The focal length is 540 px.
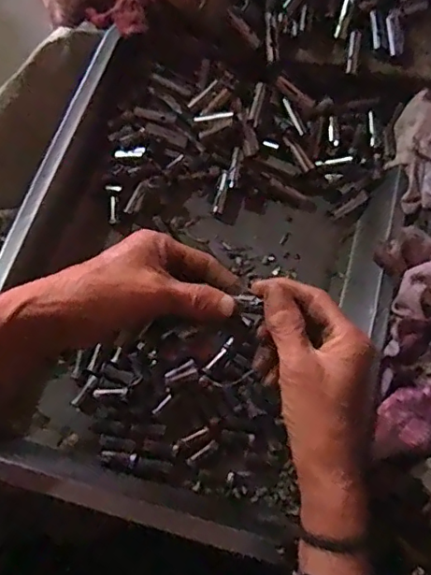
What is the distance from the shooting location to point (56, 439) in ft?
1.284

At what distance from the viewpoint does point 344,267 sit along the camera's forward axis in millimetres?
449

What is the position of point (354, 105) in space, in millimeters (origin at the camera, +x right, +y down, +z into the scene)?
(118, -155, 441)

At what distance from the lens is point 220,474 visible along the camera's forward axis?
0.394 metres

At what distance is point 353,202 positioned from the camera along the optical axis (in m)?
0.456

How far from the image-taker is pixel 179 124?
1.497 feet

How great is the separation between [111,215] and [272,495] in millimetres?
247

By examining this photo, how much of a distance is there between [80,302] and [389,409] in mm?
222

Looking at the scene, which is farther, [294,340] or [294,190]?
[294,190]

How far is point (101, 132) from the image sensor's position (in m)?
0.438

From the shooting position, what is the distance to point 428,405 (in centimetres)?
37.1

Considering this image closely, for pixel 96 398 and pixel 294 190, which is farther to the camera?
pixel 294 190

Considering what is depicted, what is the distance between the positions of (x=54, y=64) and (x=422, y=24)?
0.308 meters

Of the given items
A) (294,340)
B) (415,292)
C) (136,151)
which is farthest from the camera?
(136,151)

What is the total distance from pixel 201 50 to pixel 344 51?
0.437 feet

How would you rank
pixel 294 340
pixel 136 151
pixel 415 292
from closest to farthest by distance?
pixel 294 340 < pixel 415 292 < pixel 136 151

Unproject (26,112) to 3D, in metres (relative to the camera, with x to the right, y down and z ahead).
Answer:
(-0.161, -0.150, 0.455)

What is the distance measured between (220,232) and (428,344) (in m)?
0.189

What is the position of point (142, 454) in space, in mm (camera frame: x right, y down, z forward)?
(-51, 117, 390)

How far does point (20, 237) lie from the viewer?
1.288ft

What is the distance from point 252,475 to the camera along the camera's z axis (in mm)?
395

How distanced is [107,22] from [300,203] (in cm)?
22.9
